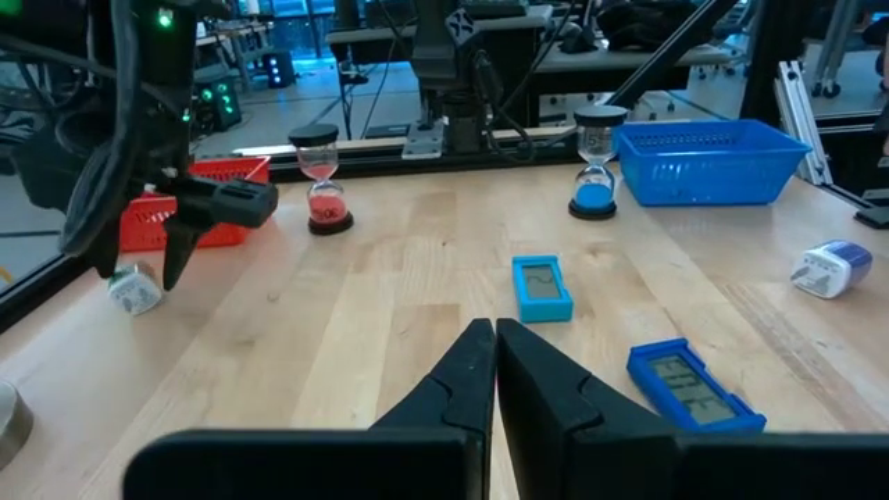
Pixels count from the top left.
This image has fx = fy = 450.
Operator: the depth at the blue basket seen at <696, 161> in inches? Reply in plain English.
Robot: The blue basket seen at <696, 161> sits 16.3 in from the camera.
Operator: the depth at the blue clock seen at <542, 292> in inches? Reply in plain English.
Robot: The blue clock seen at <542, 292> sits 12.4 in from the camera.
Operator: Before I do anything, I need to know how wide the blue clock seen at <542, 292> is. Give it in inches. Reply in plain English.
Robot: The physical width of the blue clock seen at <542, 292> comes out to 1.4 in.
